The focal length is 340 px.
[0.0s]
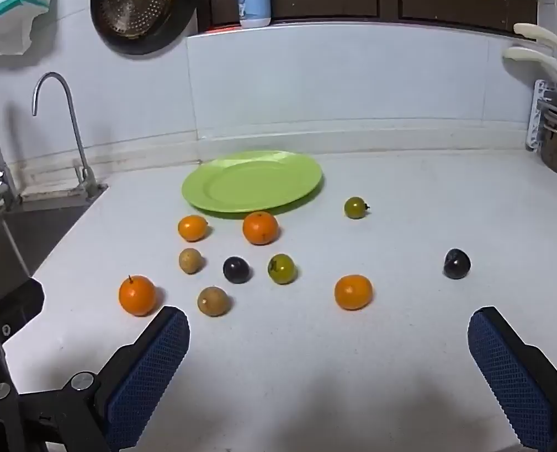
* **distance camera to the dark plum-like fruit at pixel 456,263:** 30 centimeters
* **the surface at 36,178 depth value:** 68 centimeters
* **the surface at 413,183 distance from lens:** 50 centimeters
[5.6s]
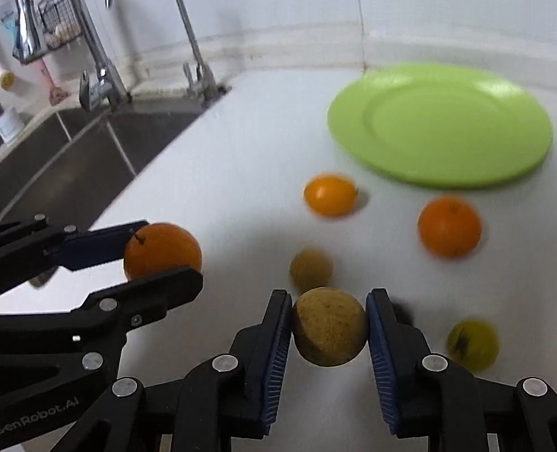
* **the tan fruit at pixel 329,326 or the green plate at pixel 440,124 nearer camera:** The tan fruit
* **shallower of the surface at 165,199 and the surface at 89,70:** The surface at 165,199
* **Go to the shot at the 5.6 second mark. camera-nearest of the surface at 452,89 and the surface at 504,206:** The surface at 504,206
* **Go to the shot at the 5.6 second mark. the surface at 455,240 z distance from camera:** 18 centimeters
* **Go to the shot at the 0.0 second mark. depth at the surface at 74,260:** 41 centimeters
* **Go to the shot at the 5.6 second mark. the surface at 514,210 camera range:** 21 centimeters
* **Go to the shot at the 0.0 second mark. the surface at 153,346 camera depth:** 9 centimeters
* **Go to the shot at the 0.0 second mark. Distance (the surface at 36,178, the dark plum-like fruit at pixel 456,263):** 88 centimeters
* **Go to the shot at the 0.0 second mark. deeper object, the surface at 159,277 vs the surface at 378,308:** The surface at 159,277
